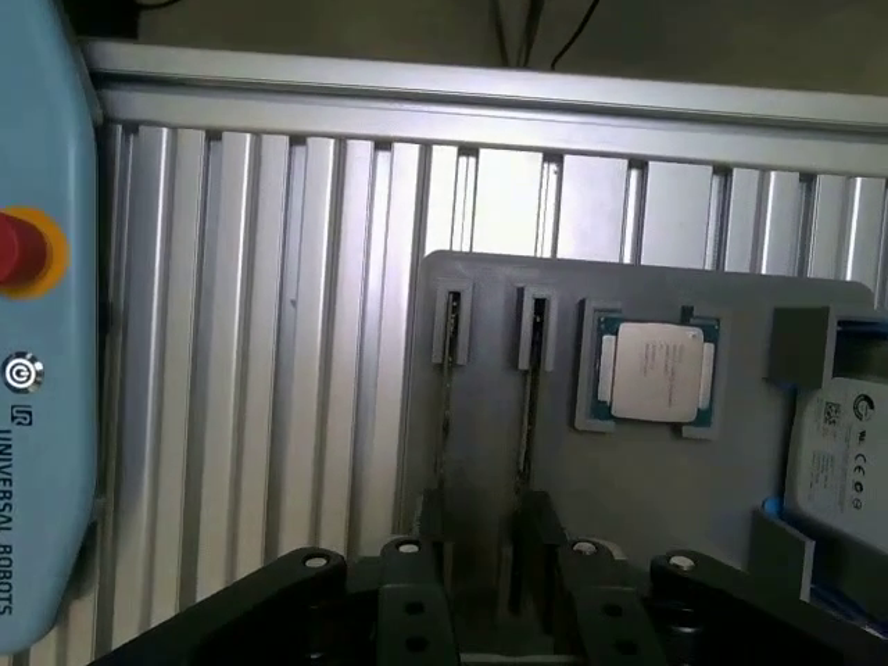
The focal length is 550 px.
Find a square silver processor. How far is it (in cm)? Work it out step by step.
Location: (655, 382)
Endpoints: (602, 370), (703, 374)
Apparent size = √((703 - 602)² + (374 - 370)²) = 101 px
Actual size ≈ 4.4 cm
Distance = focal length · actual size / apparent size = 550 · 4.4 / 101 = 24.0 cm
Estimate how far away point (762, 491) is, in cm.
24.9
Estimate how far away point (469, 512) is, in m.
0.252
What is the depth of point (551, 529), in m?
0.122
